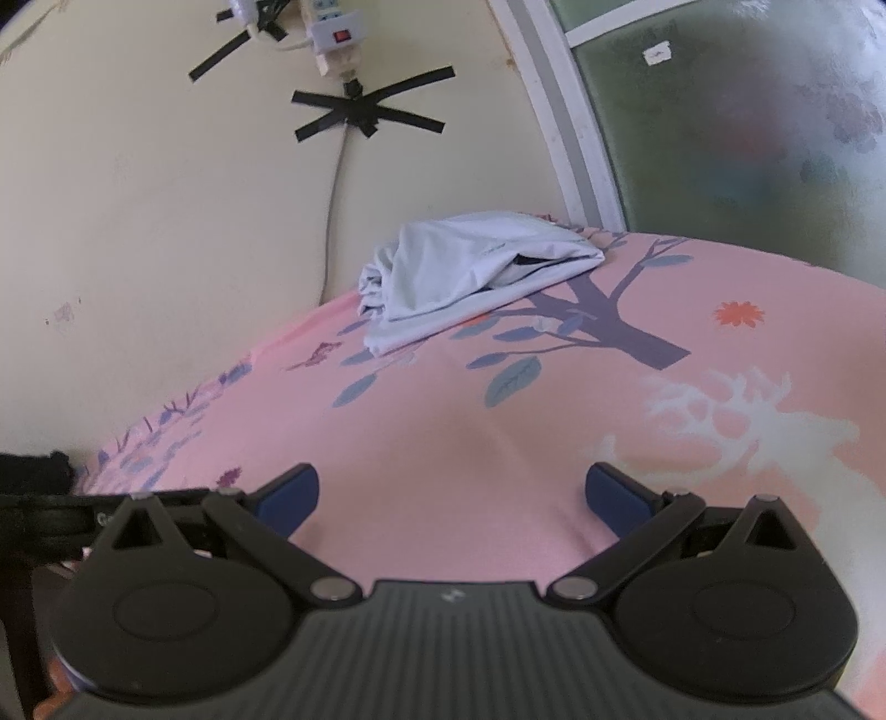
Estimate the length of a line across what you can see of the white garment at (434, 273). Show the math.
Real size ~ 22.0 cm
Edges: (361, 303), (554, 224)
Size in pixels = sqrt((554 - 361)**2 + (303 - 224)**2) = 209 px
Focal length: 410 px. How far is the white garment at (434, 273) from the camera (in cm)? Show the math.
Depth = focal length * real size / size in pixels = 410 * 22.0 / 209 = 43.2 cm
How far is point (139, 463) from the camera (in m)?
0.380
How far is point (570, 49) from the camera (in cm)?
41.9
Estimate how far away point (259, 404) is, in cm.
38.0
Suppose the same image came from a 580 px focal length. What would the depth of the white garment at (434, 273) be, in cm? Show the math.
Depth = focal length * real size / size in pixels = 580 * 22.0 / 209 = 61.1 cm
